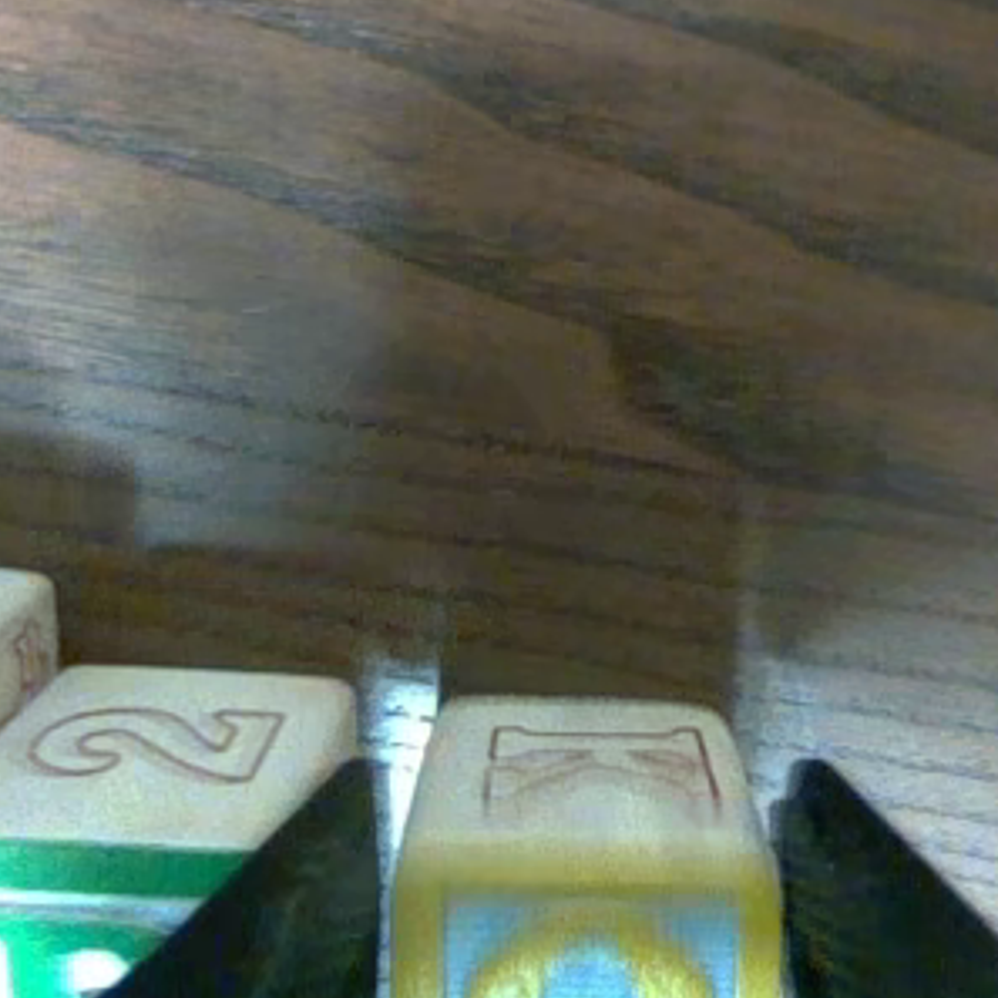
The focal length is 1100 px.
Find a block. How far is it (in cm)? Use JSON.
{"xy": [583, 878], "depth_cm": 7.6}
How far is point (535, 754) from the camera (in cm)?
9.3
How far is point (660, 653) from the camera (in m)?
0.110
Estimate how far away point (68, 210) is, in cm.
10.0
